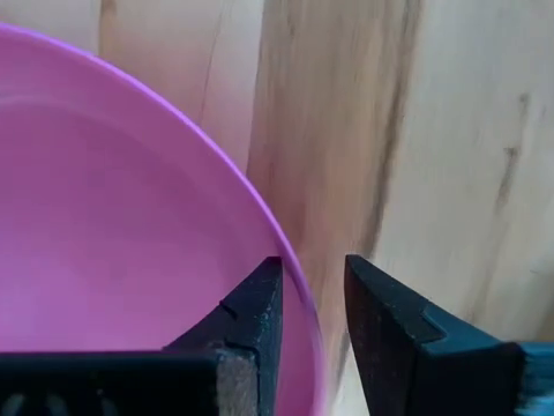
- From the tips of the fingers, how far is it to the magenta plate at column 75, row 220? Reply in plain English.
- Looks like 83mm.
